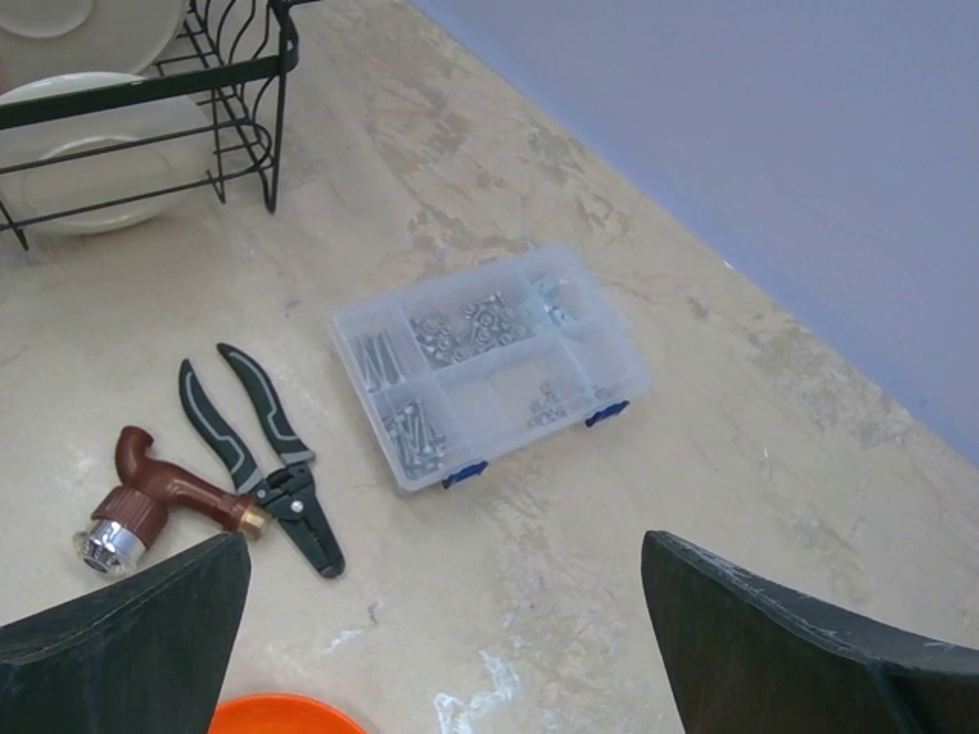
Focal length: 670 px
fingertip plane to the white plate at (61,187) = 0.29 m.
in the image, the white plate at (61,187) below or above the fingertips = Above.
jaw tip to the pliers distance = 0.30 m.
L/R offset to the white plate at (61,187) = 0.23 m to the left.
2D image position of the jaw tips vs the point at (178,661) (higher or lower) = Higher.
